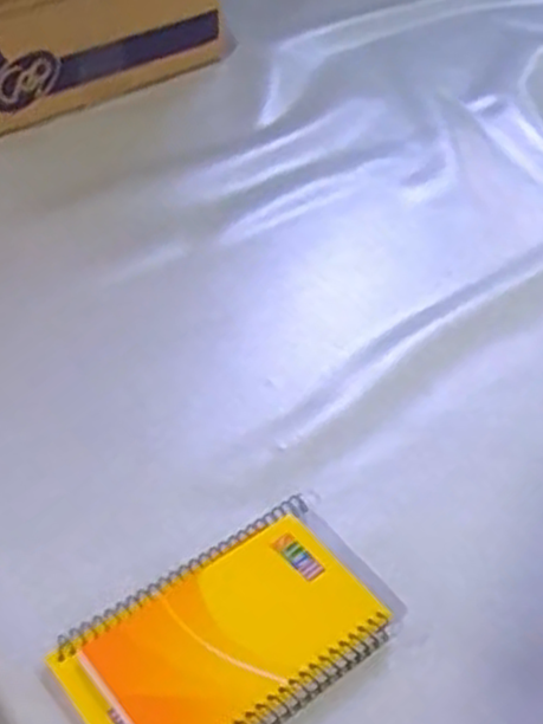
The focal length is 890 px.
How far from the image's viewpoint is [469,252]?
66.5 centimetres

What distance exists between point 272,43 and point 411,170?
24.5 centimetres

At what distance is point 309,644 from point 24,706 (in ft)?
0.444

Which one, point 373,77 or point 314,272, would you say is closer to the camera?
point 314,272

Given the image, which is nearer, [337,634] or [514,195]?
[337,634]

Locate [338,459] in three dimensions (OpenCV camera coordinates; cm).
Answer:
(4.1, 5.8, 52.6)

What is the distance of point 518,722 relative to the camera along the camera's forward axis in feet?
1.351

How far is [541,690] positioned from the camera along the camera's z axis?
42.5cm

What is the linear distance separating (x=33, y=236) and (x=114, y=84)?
19.7 cm

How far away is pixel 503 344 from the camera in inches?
23.69

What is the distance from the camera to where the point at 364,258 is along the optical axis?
65.6 cm

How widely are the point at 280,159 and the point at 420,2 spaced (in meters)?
0.377

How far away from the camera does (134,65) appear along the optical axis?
2.655 feet

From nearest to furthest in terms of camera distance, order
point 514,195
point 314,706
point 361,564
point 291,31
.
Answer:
point 314,706, point 361,564, point 514,195, point 291,31

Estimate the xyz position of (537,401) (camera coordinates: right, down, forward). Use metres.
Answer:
(0.173, 0.026, 0.569)

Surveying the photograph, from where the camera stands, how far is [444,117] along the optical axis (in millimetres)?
803

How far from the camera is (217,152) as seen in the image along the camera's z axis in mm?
760

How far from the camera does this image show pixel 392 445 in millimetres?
536

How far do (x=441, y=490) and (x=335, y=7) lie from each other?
647mm

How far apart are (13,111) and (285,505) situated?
453mm

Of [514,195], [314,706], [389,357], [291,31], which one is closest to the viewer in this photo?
[314,706]

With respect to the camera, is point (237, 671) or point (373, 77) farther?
point (373, 77)

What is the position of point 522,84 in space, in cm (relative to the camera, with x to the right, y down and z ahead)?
(24.7, -27.2, 87.5)
